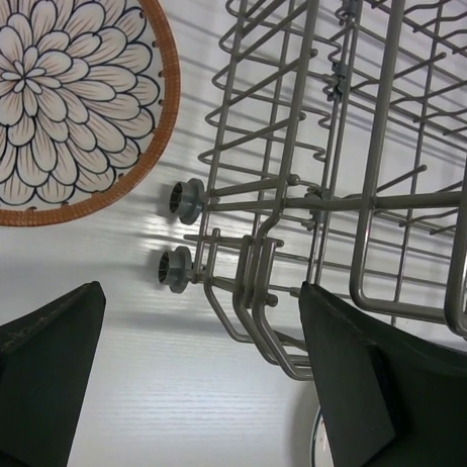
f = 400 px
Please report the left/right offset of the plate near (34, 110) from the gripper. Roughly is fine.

Roughly 12 centimeters to the left for the plate near (34, 110).

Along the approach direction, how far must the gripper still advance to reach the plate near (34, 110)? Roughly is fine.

16 centimeters in the pointing direction.

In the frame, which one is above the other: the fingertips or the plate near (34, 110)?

In the frame, the plate near (34, 110) is above the fingertips.

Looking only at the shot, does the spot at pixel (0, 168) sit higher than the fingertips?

Yes.

